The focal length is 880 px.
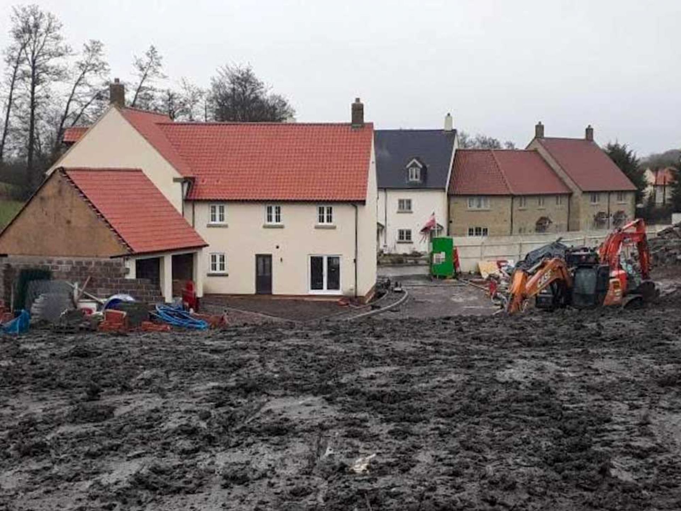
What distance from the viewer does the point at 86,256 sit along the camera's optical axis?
83.1ft

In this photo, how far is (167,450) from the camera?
376 inches

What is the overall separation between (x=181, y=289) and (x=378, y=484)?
22360 millimetres

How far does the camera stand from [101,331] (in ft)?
66.5

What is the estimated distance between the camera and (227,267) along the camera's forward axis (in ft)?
117

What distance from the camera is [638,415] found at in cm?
1100

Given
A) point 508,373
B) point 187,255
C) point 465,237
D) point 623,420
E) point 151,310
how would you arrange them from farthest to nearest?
point 465,237 > point 187,255 > point 151,310 > point 508,373 > point 623,420

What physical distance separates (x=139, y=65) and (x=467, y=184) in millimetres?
22765

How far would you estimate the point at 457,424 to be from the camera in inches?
410

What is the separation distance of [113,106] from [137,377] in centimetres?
2371

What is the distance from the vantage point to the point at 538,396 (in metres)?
11.9

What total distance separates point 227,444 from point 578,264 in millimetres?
17344

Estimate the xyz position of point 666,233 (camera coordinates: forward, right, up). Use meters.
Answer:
(46.75, 17.35, 1.16)

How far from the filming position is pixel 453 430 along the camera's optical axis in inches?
399

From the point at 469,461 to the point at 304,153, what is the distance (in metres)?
28.9

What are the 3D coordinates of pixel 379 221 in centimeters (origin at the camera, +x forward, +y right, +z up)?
(5797, 258, 221)

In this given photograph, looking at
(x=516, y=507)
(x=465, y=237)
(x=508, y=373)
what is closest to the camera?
(x=516, y=507)

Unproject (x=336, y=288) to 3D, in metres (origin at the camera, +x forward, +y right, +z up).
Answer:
(35.41, -0.18, -1.33)

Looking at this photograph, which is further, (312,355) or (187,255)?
(187,255)

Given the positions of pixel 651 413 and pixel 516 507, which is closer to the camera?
pixel 516 507

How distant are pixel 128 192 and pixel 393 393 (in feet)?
63.3

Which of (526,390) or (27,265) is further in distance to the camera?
(27,265)

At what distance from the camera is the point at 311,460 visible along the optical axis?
9.05 meters
